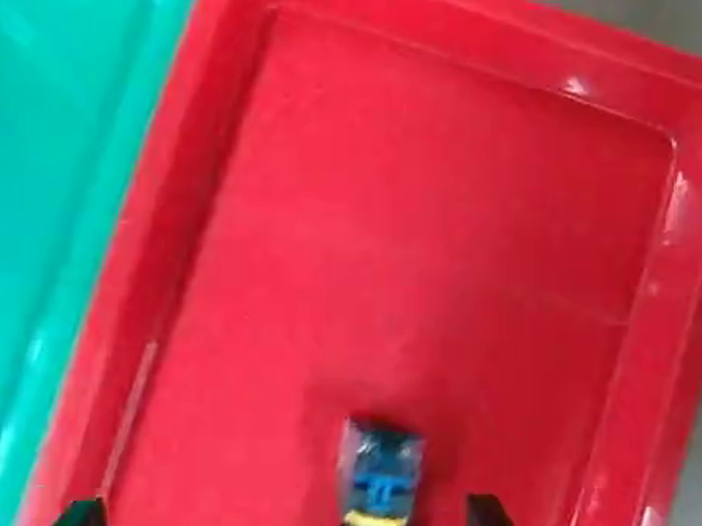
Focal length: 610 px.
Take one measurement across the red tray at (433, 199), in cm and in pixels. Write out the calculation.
Real size ≈ 26.2 cm
Edge pixels: (105, 264), (681, 453)
Size in the image = √((681 − 105)² + (453 − 264)²) = 606 px
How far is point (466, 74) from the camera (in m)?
0.298
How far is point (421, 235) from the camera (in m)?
0.292
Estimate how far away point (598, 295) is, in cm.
29.5
